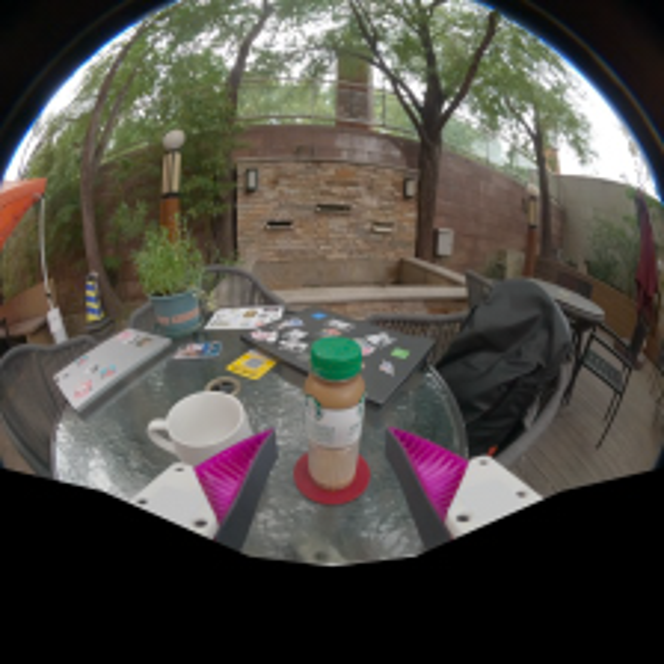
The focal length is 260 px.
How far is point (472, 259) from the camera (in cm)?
431.4
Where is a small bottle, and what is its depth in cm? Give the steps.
Position in the image: (336, 389)
Opposite edges: (306, 413), (363, 413)
Size in the image = 363 − 306 = 57 px
Real size ≈ 4.2 cm
Depth = focal length × real size ÷ size in the image = 260 × 4.2 ÷ 57 = 19.2 cm
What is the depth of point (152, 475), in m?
0.185
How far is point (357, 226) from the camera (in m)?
3.479
